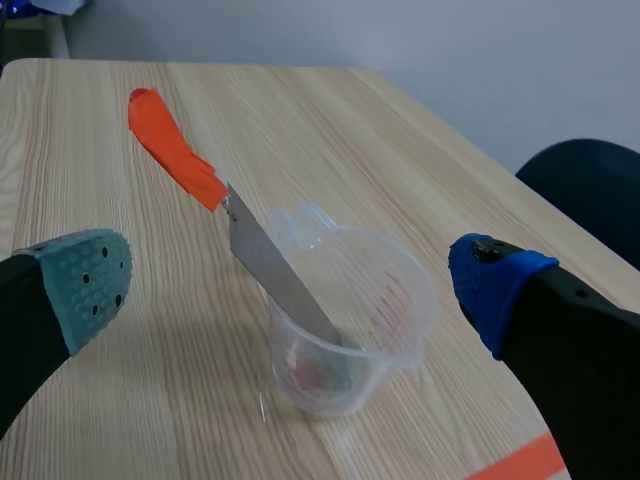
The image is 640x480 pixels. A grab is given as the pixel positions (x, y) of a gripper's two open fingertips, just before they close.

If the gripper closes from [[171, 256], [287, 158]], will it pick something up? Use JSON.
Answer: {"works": false, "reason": "off_balance"}

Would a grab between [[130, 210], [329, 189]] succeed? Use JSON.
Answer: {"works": true}

